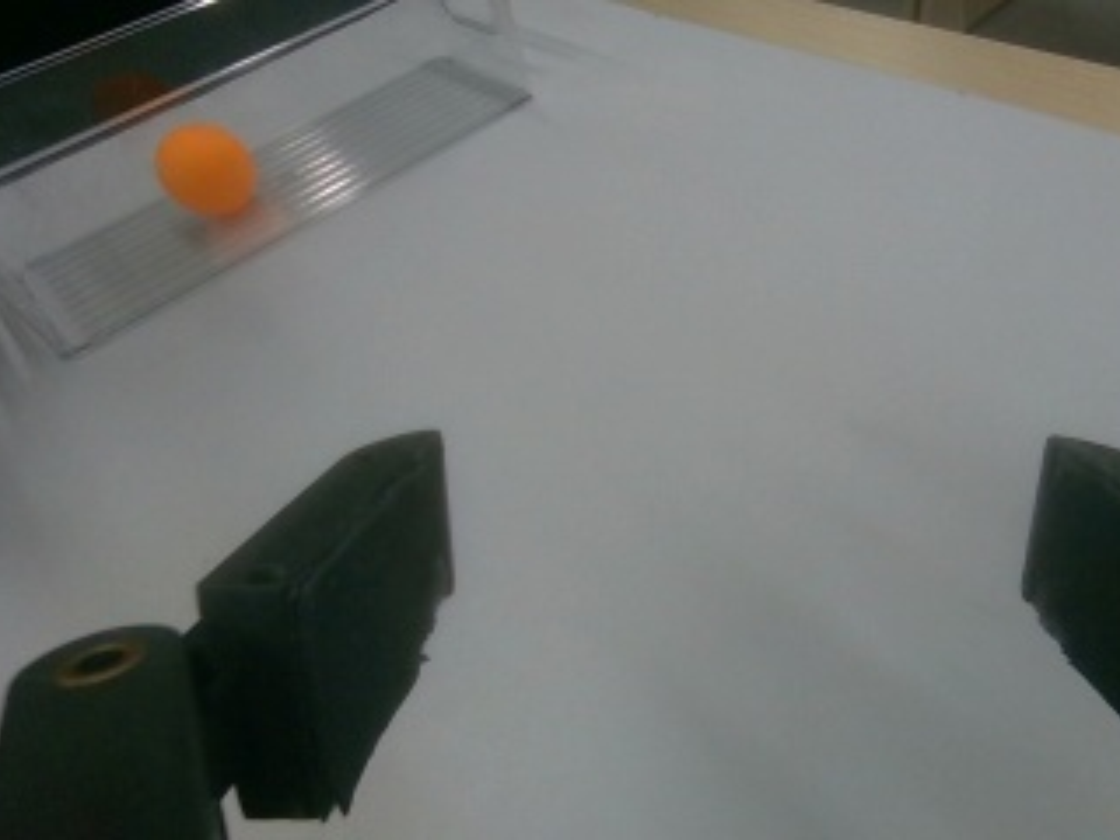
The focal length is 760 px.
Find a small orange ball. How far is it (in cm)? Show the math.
Location: (208, 166)
Opposite edges: (176, 201), (236, 141)
Apparent span = sqrt((236 - 176)^2 + (201 - 141)^2) = 85 px
Actual span ≈ 3.8 cm
Distance = focal length * actual span / apparent span = 760 * 3.8 / 85 = 34.0 cm
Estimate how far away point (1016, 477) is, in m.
0.220
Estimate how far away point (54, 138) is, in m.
0.343
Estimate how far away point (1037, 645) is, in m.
0.188
